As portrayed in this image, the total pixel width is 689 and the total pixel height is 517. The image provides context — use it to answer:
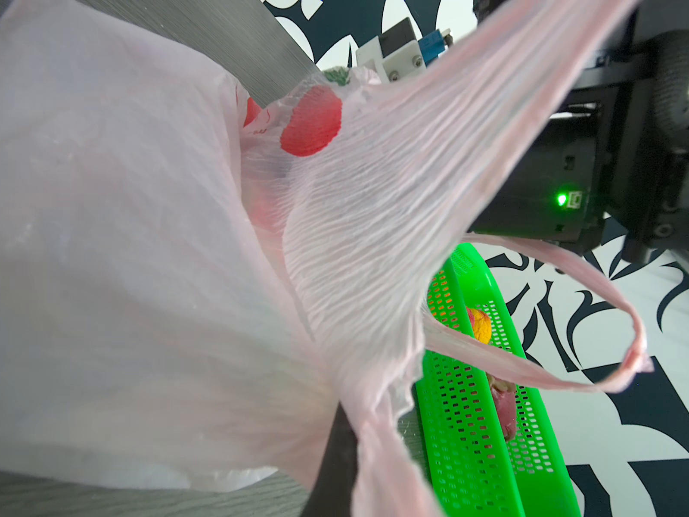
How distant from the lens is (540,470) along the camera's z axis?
41.3cm

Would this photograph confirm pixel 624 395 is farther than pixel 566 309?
No

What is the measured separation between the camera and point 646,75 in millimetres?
100

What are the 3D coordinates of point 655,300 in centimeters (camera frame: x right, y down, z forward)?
(68.8, 8.7, 62.0)

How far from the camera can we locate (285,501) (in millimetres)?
192

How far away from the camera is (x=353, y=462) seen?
0.216 ft

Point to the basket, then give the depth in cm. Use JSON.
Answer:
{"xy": [460, 425], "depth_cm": 30.6}

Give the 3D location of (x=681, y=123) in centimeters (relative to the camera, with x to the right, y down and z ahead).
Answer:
(12.1, -4.5, 9.8)

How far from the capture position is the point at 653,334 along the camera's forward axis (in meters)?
0.606

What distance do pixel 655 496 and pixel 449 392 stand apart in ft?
1.969

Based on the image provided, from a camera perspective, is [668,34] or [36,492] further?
[36,492]

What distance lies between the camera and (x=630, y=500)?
22.38 inches

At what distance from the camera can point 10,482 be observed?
11.6 cm

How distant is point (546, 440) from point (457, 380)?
0.763 feet

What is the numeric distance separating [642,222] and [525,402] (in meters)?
0.441

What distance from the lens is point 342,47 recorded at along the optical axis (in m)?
0.534

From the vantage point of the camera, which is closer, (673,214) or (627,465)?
(673,214)

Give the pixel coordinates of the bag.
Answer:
[112,268]

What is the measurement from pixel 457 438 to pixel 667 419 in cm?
59.3
